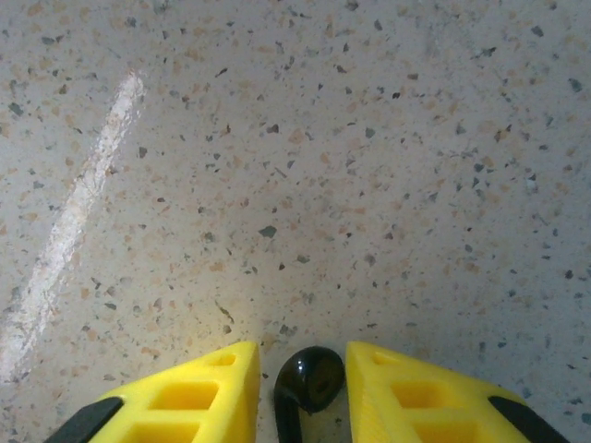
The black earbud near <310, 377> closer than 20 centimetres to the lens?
yes
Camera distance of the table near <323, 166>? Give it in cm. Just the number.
9.9
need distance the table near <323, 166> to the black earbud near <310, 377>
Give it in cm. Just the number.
5.5
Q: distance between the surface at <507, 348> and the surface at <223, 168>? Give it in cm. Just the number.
9.4
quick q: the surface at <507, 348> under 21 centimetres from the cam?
yes
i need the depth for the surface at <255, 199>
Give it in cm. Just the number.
9.8
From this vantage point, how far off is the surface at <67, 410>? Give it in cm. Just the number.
9.5
